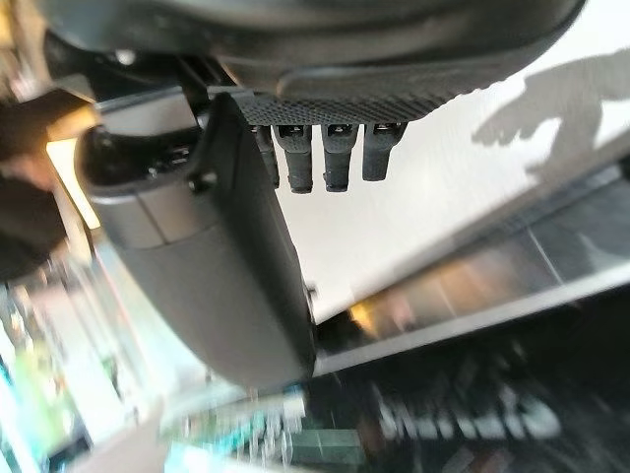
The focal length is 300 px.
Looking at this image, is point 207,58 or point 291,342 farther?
point 291,342

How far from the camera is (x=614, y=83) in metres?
0.138

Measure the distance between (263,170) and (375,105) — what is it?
3.5 cm

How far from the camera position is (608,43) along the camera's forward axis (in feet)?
0.456

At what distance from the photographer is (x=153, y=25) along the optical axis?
1.61 inches

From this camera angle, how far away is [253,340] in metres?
0.077

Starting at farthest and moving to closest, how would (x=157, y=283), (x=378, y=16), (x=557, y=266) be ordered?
1. (x=557, y=266)
2. (x=157, y=283)
3. (x=378, y=16)

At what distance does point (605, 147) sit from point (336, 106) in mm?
146

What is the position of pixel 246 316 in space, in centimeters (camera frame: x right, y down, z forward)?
(-1.5, 1.6, 7.1)

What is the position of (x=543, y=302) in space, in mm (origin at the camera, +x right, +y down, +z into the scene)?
(119, 28, 152)

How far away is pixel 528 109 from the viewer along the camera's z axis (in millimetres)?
160

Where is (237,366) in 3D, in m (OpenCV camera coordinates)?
(-0.021, 0.034, 0.085)

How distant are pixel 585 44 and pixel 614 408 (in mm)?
174

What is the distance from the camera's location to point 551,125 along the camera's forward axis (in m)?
0.154

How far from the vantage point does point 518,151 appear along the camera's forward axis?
0.164 m

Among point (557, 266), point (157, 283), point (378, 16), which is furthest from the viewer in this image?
point (557, 266)

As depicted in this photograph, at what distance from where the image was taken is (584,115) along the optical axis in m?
0.146

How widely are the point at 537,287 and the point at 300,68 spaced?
16.7 centimetres

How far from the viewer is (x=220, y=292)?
0.209 ft

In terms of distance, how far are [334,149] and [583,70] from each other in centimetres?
13.0

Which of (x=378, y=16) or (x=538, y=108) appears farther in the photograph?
(x=538, y=108)

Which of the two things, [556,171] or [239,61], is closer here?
[239,61]

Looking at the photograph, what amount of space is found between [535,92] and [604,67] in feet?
0.096
